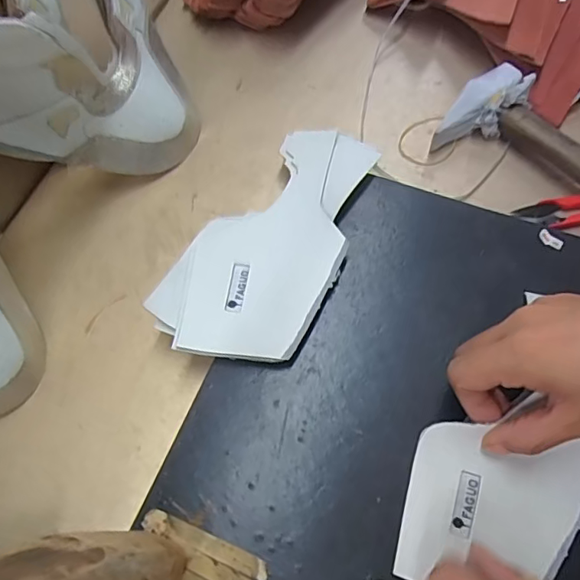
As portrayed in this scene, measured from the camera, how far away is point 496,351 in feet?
0.855

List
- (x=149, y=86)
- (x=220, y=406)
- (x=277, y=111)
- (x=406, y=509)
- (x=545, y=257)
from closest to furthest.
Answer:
1. (x=406, y=509)
2. (x=220, y=406)
3. (x=545, y=257)
4. (x=149, y=86)
5. (x=277, y=111)

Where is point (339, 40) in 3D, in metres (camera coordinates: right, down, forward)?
(0.045, -0.226, 0.462)

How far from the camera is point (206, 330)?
1.054 feet

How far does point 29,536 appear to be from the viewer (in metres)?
0.307

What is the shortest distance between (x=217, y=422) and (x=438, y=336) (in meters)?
0.149

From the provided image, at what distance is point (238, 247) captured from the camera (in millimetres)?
348

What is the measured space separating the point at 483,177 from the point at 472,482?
0.772 ft

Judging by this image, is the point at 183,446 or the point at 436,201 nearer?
the point at 183,446

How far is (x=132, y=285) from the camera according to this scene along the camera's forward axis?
1.240ft

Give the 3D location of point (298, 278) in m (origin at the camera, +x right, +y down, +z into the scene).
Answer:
(0.005, -0.007, 0.338)

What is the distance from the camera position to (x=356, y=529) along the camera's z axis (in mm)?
284

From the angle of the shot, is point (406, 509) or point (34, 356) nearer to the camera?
point (406, 509)

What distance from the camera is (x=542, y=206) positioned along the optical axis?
385mm

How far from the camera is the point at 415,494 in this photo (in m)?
0.291

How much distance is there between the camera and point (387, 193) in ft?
1.229

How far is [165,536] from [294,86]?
0.363 meters

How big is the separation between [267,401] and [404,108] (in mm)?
278

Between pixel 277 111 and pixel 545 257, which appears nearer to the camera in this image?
pixel 545 257

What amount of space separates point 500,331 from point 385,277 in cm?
9.5

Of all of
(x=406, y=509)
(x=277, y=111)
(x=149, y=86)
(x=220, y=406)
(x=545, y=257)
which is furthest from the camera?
(x=277, y=111)

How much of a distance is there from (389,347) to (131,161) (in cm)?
23.9

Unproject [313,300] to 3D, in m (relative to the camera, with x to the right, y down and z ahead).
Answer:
(0.015, 0.007, 0.330)
